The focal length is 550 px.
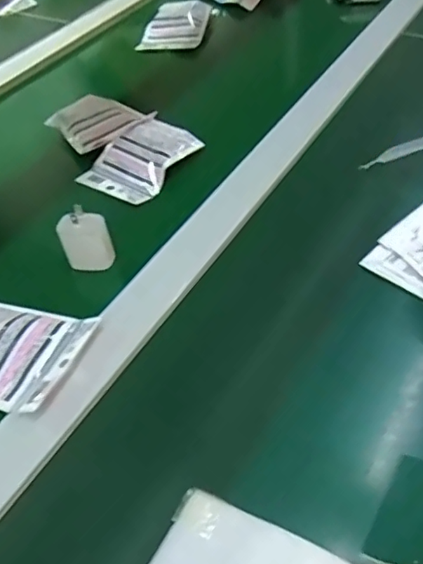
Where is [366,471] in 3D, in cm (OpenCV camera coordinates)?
(19.3, 23.5, 65.9)

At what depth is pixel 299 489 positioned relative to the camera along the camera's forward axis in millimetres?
670

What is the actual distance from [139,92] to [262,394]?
1.164m

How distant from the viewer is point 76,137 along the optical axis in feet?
2.226

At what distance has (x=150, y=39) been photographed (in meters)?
0.890

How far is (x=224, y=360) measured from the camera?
0.718 metres

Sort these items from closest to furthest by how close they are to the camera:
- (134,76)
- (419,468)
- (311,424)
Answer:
(419,468) → (311,424) → (134,76)

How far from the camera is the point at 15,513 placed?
0.595 meters

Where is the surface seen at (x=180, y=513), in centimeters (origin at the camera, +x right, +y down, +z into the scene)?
(-2.0, 15.0, 34.7)

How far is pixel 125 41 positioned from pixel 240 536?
147.3 cm

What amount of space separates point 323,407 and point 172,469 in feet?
0.687

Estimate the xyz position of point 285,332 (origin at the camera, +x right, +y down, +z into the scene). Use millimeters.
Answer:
(97, 66, 710)

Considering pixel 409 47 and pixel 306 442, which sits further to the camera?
pixel 409 47

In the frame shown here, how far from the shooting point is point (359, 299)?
0.675 metres

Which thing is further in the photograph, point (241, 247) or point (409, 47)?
point (409, 47)

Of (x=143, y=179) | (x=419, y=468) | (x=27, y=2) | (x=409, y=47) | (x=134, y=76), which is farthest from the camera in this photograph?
(x=134, y=76)

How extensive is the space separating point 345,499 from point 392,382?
156mm

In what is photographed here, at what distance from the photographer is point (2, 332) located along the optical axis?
0.459 metres

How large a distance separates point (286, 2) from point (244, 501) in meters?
0.817

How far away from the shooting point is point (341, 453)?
67.4 centimetres

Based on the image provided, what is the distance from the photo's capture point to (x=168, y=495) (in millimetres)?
674

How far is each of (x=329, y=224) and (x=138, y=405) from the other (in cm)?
33.3
